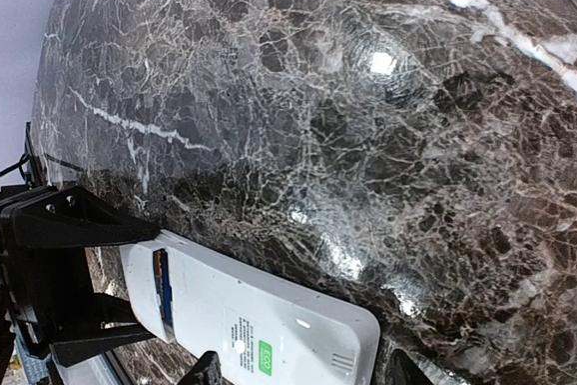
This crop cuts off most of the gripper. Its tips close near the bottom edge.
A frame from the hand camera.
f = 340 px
Input: Along the direction of approach, how far does the green label at (264, 347) lie ahead of the tips?
Output: About 2.0 cm.
Input: what's the side-to-side gap from the fingers to the green label at (264, 347)
Output: Left: 1.5 cm.
